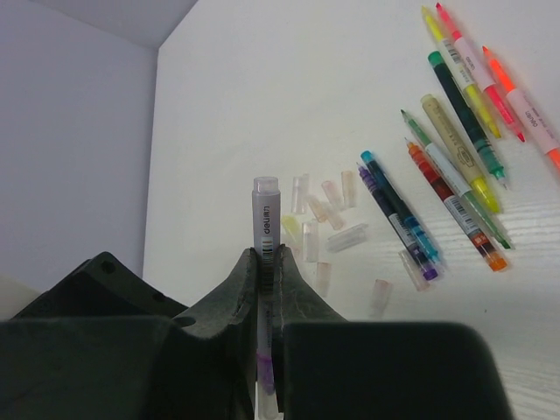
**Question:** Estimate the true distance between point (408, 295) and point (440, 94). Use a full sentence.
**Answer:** Point (440, 94) lies at a distance from point (408, 295) of about 16 centimeters.

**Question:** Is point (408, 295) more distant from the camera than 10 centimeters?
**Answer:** yes

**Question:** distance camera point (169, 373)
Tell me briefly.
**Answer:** The photo places point (169, 373) at a depth of 4 centimeters.

